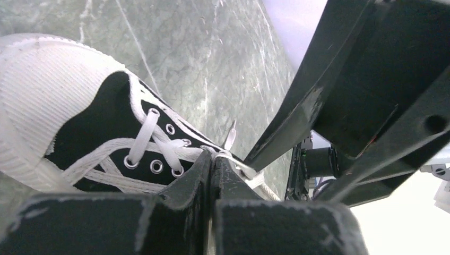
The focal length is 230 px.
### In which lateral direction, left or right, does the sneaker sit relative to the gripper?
The sneaker? left.

